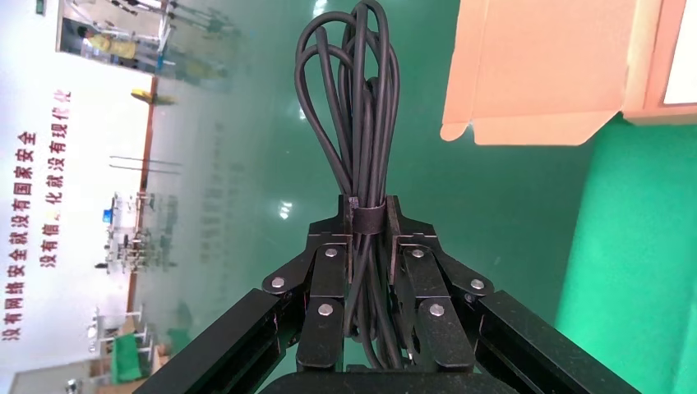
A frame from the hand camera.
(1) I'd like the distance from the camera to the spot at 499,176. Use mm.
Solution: about 516 millimeters
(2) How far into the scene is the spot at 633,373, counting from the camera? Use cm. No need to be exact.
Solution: about 39 centimeters
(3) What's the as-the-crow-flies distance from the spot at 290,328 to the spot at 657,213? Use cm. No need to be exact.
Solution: about 44 centimeters
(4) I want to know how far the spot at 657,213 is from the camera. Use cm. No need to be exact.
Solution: about 37 centimeters
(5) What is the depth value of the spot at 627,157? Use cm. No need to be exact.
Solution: about 40 centimeters
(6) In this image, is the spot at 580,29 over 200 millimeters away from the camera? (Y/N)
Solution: Y
